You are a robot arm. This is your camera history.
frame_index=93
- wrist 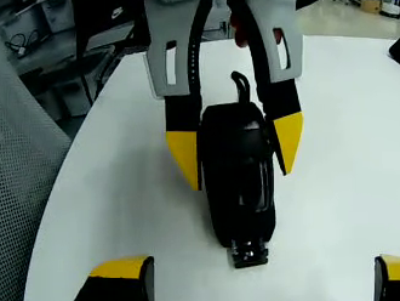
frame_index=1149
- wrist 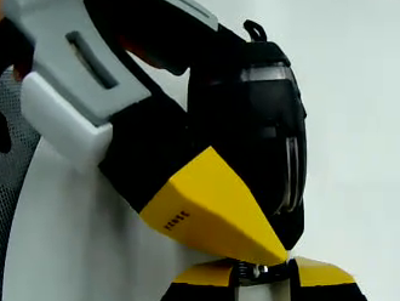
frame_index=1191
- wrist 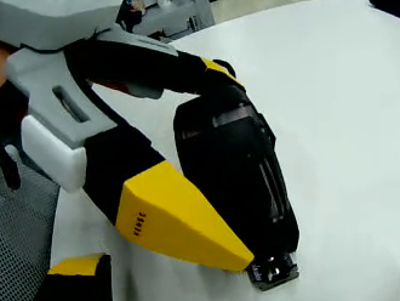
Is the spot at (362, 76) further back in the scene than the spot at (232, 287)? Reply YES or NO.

YES

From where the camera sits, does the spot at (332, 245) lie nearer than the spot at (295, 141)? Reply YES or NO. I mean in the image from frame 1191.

YES

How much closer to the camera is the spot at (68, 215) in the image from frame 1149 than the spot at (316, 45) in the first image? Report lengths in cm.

28.1

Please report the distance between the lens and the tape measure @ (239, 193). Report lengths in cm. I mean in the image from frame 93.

15.1

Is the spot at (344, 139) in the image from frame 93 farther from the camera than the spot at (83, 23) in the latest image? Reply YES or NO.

YES

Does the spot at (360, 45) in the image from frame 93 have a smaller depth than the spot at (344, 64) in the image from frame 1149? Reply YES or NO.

NO

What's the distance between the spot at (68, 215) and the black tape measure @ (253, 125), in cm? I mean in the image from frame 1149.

15.1

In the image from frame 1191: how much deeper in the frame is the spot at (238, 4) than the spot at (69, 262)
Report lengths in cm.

294.2

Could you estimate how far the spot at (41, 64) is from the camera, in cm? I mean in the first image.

109.3

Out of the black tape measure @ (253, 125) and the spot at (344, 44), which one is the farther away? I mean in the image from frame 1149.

spot at (344, 44)

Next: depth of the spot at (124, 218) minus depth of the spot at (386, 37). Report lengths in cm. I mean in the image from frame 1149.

-8.8

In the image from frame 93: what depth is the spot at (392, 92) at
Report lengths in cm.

29.8

